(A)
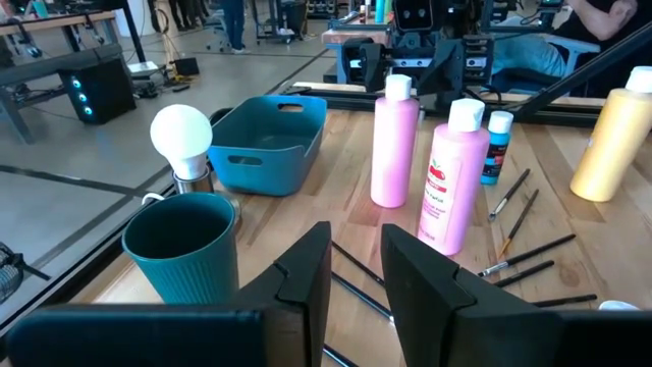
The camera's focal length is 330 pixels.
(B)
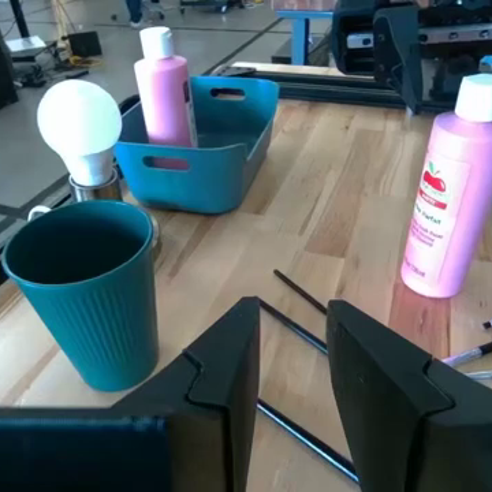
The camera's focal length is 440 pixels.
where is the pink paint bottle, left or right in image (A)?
Right.
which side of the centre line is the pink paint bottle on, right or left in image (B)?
Right.
